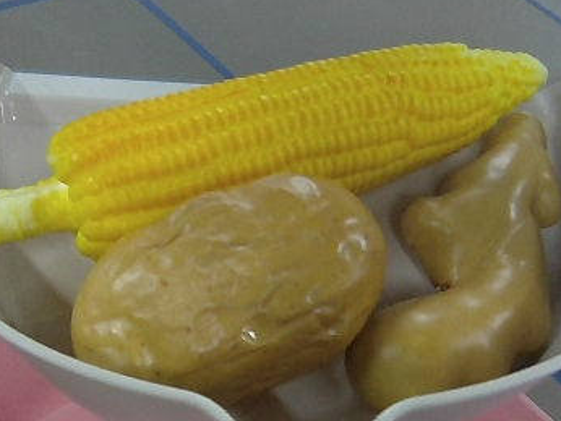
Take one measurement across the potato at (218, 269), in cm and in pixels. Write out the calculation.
Actual size ≈ 4.9 cm
Edges: (190, 202), (268, 387)
Size in the image = sqrt((268 - 190)^2 + (387 - 202)^2) = 201 px
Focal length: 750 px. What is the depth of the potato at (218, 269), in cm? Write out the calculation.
Distance = focal length * actual size / size in the image = 750 * 4.9 / 201 = 18.3 cm
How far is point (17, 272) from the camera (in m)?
0.212
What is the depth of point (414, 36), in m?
0.729
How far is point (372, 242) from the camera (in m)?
0.186
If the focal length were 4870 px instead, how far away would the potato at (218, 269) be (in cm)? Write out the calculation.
Distance = focal length * actual size / size in the image = 4870 * 4.9 / 201 = 118.7 cm
